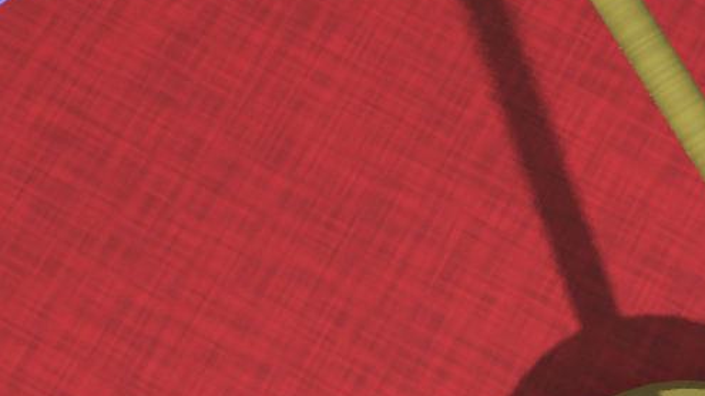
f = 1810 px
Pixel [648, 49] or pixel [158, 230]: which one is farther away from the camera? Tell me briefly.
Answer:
Pixel [158, 230].
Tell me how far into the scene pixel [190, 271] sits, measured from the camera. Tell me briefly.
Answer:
Roughly 57.0 centimeters.
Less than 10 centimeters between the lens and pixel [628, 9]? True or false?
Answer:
False.
